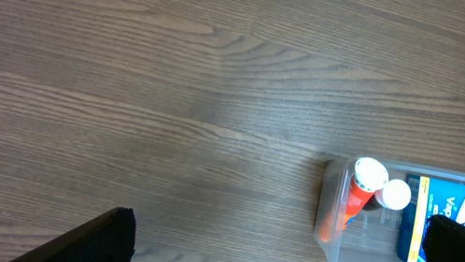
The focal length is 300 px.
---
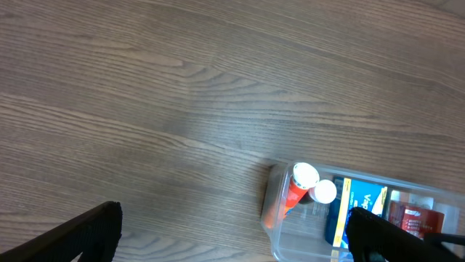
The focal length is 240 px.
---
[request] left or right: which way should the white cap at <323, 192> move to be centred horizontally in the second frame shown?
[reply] left
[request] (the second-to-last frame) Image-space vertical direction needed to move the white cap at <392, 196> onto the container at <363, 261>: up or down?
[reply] down
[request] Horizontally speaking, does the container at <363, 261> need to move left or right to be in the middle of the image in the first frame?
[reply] left
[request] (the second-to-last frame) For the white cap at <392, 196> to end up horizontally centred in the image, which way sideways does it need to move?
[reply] left
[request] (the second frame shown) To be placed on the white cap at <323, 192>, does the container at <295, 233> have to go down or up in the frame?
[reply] up
